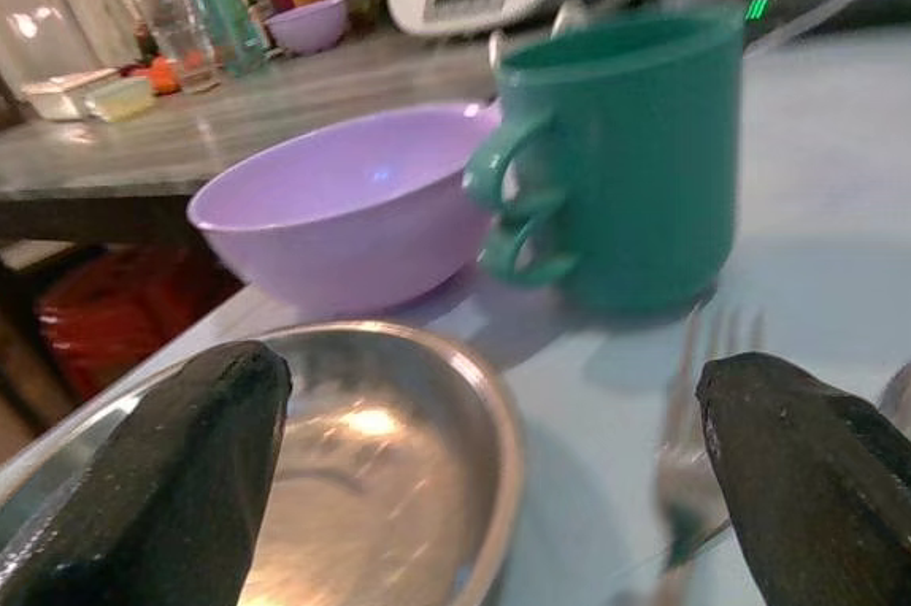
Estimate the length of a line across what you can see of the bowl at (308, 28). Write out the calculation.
Actual size ≈ 11.5 cm
Edge pixels: (274, 39), (346, 18)
Size in the image = √((346 - 274)² + (39 - 18)²) = 75 px
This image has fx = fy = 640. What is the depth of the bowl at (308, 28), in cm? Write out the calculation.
Depth = focal length · actual size / size in the image = 640 · 11.5 / 75 = 98.1 cm
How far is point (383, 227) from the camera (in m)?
0.23
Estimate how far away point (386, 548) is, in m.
0.17
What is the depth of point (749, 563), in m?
0.09
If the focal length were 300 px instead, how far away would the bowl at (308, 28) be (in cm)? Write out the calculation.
Depth = focal length · actual size / size in the image = 300 · 11.5 / 75 = 46.0 cm
